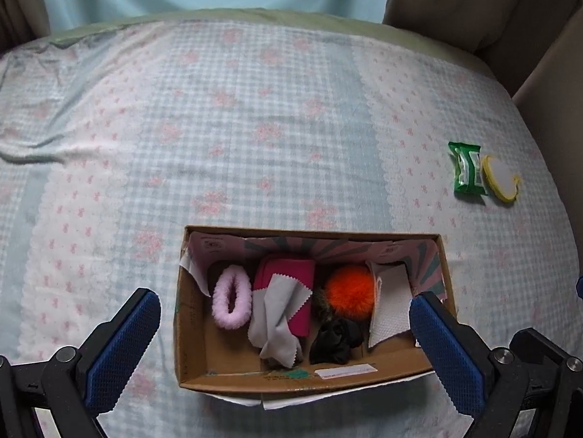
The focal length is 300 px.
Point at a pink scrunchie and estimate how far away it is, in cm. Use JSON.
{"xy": [233, 277], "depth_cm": 35.1}
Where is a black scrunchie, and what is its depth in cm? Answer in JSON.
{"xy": [338, 335], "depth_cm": 33.5}
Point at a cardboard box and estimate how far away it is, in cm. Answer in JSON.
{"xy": [217, 362], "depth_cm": 33.9}
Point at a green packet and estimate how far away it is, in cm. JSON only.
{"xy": [467, 155], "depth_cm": 50.4}
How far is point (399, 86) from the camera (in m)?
0.60
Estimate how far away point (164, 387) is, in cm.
31.6
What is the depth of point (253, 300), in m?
0.34
